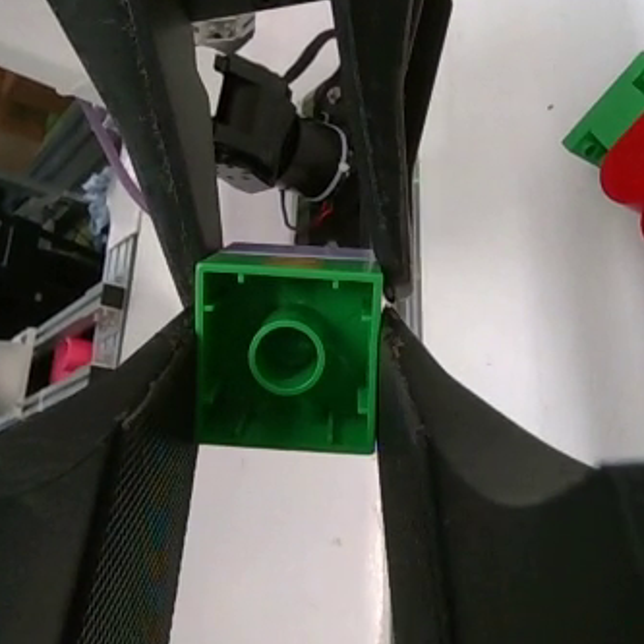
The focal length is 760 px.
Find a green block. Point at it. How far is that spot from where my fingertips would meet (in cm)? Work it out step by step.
Where the fingertips would meet: at (291, 322), depth ≈ 14.9 cm
Green block: at (287, 352), depth ≈ 13.7 cm
Forward = object depth - fingertip depth = 13.7 - 14.9 = -1.2 cm
Right of the fingertips ≈ 0.0 cm
Down from the fingertips ≈ 0.4 cm
Straight-line distance = √(forward² + right² + down²) = √((-1.2)² + 0.0² + 0.4²) = 1.3 cm
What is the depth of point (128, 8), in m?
0.131
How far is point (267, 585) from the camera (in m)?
0.570
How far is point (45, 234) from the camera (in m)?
2.654
